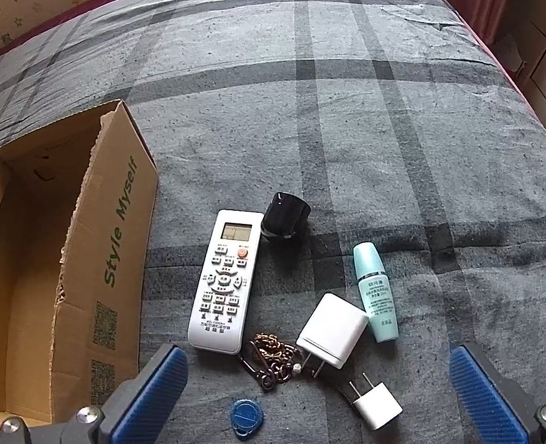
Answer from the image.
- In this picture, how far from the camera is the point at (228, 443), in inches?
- 8.4in
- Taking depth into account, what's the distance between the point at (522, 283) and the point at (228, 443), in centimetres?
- 31.4cm
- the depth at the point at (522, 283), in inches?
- 9.6in
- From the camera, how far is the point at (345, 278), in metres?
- 0.277m
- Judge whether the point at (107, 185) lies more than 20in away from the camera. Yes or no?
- no
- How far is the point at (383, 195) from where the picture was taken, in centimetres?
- 31.3cm
